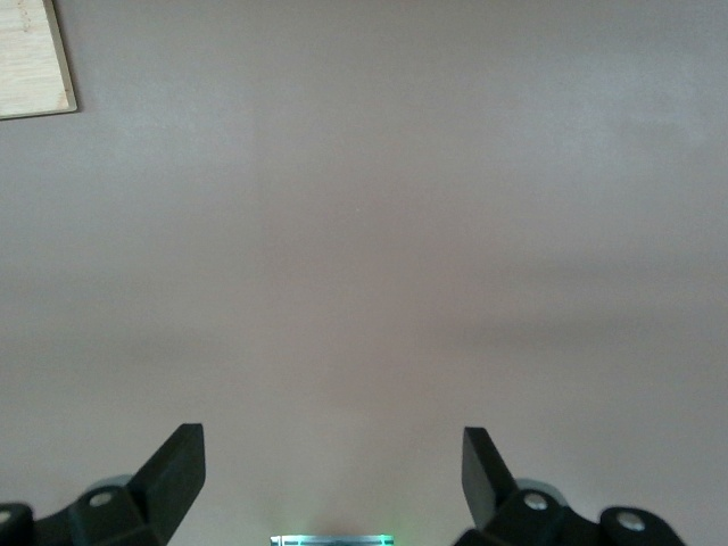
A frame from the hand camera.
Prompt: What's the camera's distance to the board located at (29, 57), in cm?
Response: About 52.6cm.

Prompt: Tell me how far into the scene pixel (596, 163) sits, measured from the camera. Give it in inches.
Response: About 22.2in.

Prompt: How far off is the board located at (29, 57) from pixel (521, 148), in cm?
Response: About 61.3cm.

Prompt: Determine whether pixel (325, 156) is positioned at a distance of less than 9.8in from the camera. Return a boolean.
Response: False

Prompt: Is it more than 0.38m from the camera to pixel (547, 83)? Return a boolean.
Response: True

